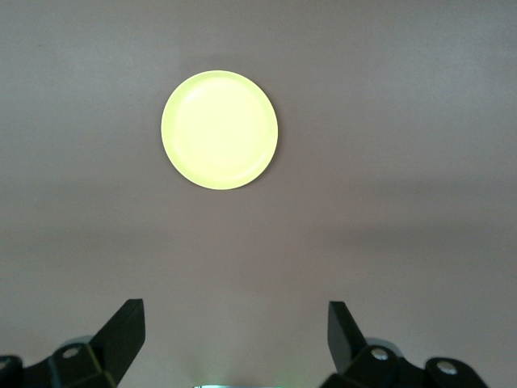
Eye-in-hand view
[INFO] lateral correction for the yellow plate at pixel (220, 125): Left
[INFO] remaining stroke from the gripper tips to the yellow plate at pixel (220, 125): 35.4 cm
